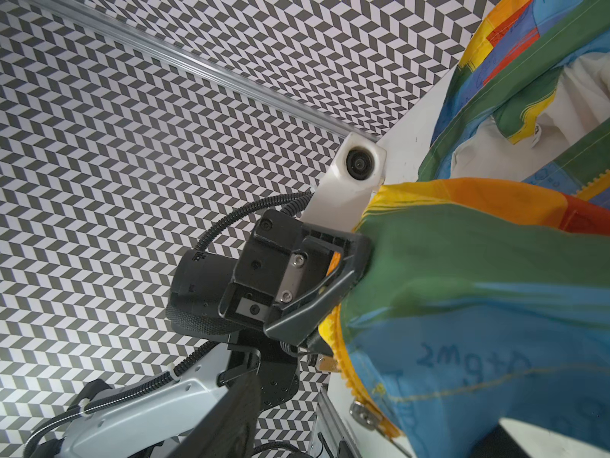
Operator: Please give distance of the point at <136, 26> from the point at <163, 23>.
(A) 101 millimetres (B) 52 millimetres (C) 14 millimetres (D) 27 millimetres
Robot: A
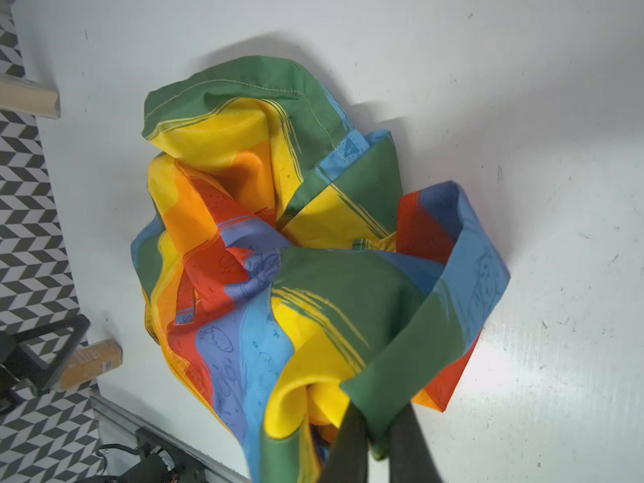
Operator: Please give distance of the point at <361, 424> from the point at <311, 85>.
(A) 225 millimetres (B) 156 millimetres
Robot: A
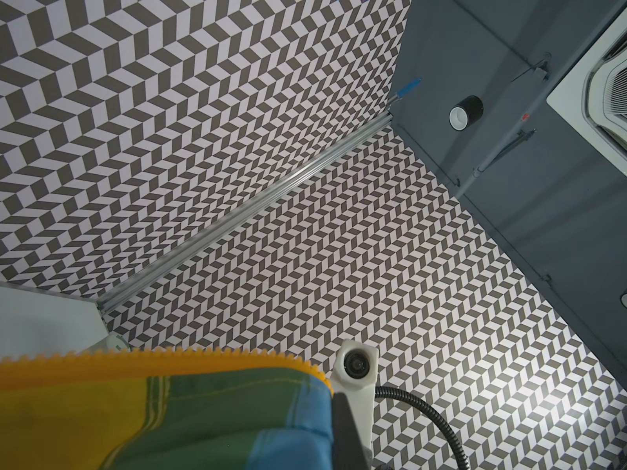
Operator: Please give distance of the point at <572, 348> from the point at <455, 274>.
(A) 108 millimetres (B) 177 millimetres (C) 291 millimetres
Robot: C
